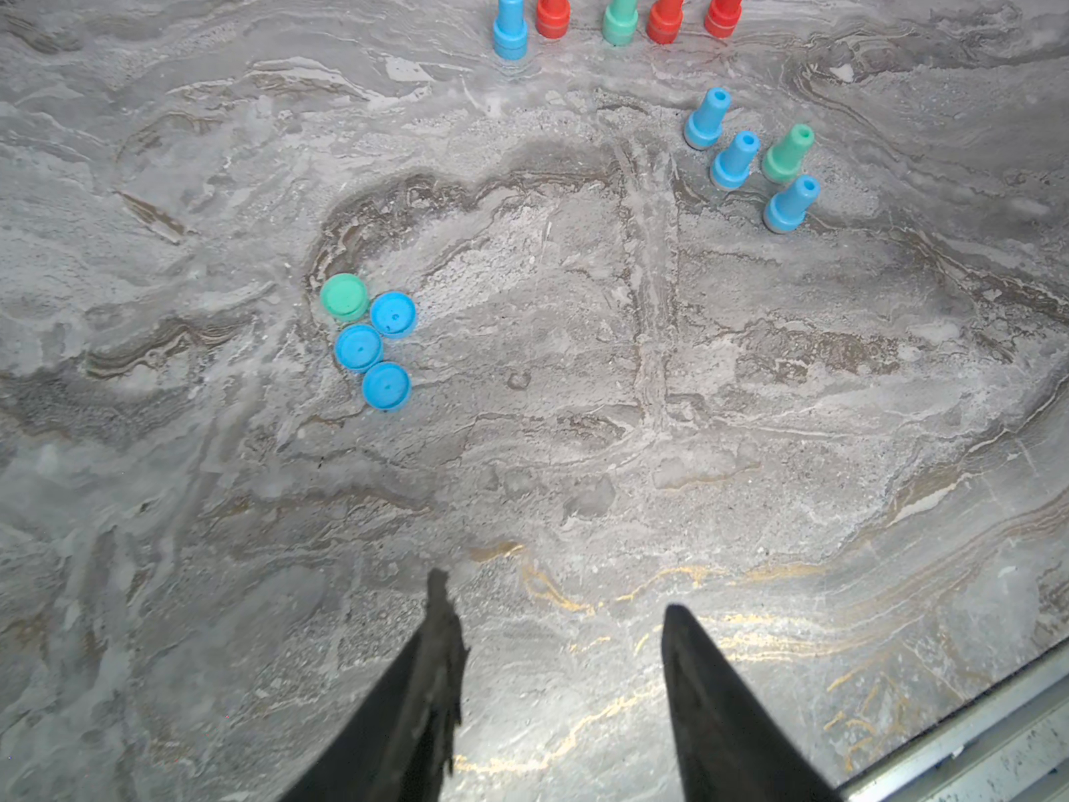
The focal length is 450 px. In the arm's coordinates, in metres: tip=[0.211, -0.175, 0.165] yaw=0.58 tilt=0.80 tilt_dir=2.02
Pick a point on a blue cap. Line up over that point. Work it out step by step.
Blue cap: at (386, 385)
Where the gripper would land: (523, 575)
Offset right in the image ≈ -0.081 m
Offset up in the image ≈ 0.096 m
Image right, in the arm's axes = (cos(yaw), sin(yaw)) = (cos(0.58), sin(0.58)) = (0.836, 0.548)
Image up, in the arm's axes = (-sin(yaw), cos(yaw)) = (-0.548, 0.836)
Move = offset right × image right + offset up × image up = -0.081 × (0.836, 0.548) + 0.096 × (-0.548, 0.836) = (-0.120, 0.036) m
New position = tip + move = (0.211, -0.175) + (-0.120, 0.036) = (0.091, -0.139) m
Length of the move = √((-0.120)² + 0.036²) = 0.125 m
Lined up to begin with (within 0.02 m)? 0.125 ≥ 0.02, so no
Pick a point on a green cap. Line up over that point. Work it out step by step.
Green cap: at (782, 160)
Where the gripper would land: (523, 575)
Offset right in the image ≈ 0.177 m
Offset up in the image ≈ 0.256 m
Image right, in the arm's axes = (cos(yaw), sin(yaw)) = (cos(0.58), sin(0.58)) = (0.836, 0.548)
Image up, in the arm's axes = (-sin(yaw), cos(yaw)) = (-0.548, 0.836)
Move = offset right × image right + offset up × image up = 0.177 × (0.836, 0.548) + 0.256 × (-0.548, 0.836) = (0.008, 0.311) m
New position = tip + move = (0.211, -0.175) + (0.008, 0.311) = (0.219, 0.136) m
Length of the move = √(0.008² + 0.311²) = 0.311 m
Lined up to begin with (within 0.02 m)? 0.311 ≥ 0.02, so no
